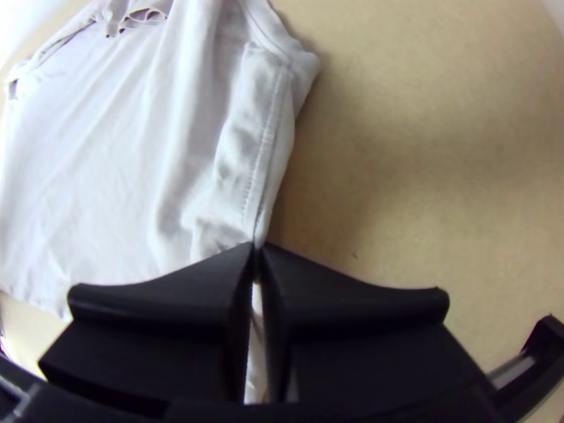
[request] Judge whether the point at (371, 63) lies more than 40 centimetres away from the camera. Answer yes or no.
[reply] No.
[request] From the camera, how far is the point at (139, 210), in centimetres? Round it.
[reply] 19 centimetres from the camera.
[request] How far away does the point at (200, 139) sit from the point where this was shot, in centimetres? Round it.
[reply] Approximately 17 centimetres.
